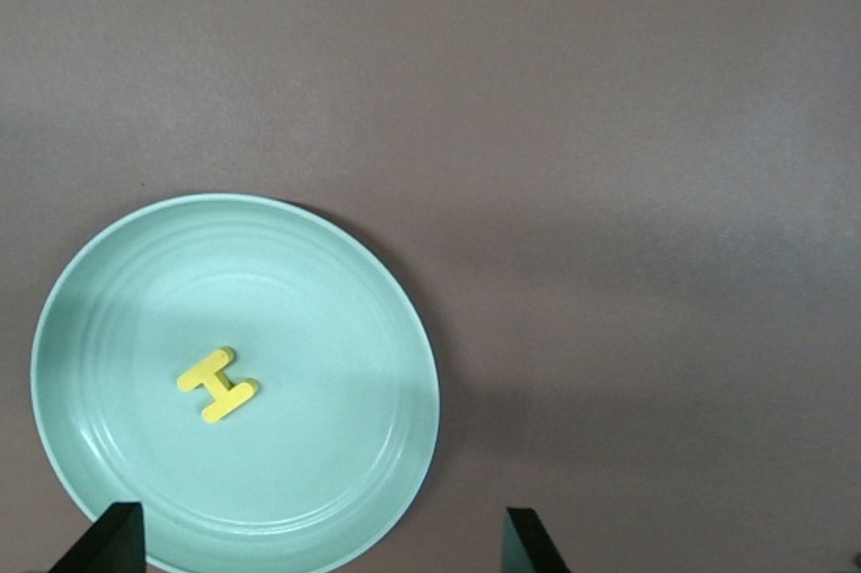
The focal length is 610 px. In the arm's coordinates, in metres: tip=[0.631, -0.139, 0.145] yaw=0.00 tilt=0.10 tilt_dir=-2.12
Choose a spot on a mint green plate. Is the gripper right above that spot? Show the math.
Mint green plate: at (385, 335)
Going straight down, the gripper lands at: (358, 381)
Error right in the image ≈ 0.014 m
Error up in the image ≈ 0.025 m
Image right, in the arm's axes = (cos(yaw), sin(yaw)) = (cos(0.00), sin(0.00)) = (1.000, 0.000)
Image up, in the arm's axes = (-sin(yaw), cos(yaw)) = (0.000, 1.000)
Move = error right × image right + error up × image up = 0.014 × (1.000, 0.000) + 0.025 × (0.000, 1.000) = (0.014, 0.025) m
New position = tip + move = (0.631, -0.139) + (0.014, 0.025) = (0.645, -0.114) m
Distance to move = √(0.014² + 0.025²) = 0.029 m
Lined up (within 0.02 m)? 0.029 ≥ 0.02, so no
